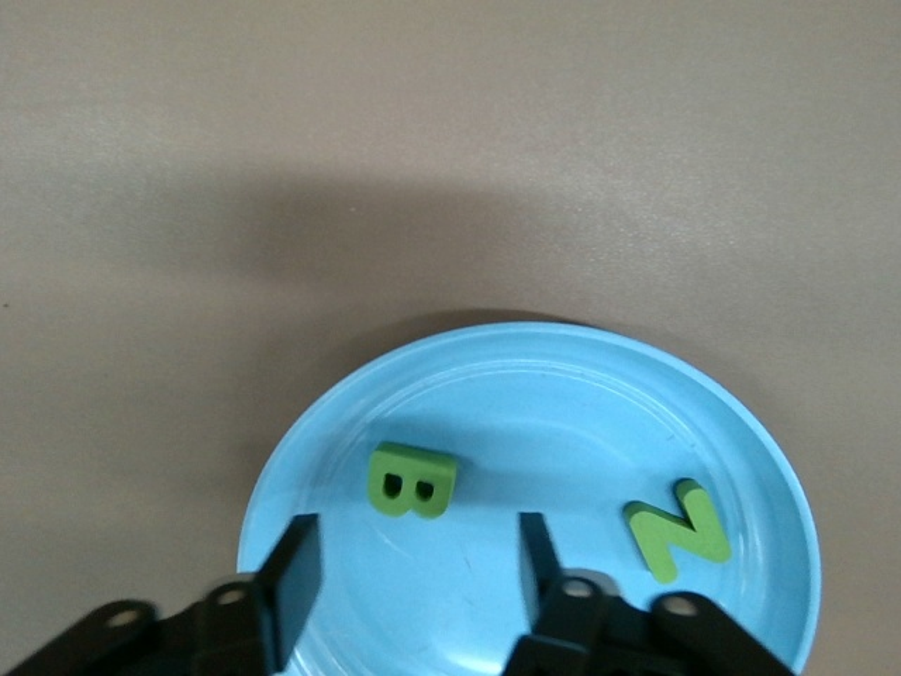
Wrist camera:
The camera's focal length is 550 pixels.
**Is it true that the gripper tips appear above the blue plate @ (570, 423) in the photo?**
No.

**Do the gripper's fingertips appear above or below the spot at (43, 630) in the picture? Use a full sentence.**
In the picture, the gripper's fingertips are above the spot at (43, 630).

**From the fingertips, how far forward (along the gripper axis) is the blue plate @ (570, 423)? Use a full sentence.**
Along the tool axis, the blue plate sits beyond the tool tip by 3.1 cm.

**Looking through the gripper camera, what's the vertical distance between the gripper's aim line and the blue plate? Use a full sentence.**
Measured in the wrist cam image, the blue plate's vertical distance from the end effector's aim line is 2.7 cm up.

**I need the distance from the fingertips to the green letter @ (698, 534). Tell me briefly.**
The green letter @ (698, 534) lies roughly 10.3 cm from the fingertips.

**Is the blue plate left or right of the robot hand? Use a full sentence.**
From the hand's current position, the blue plate is to the right.

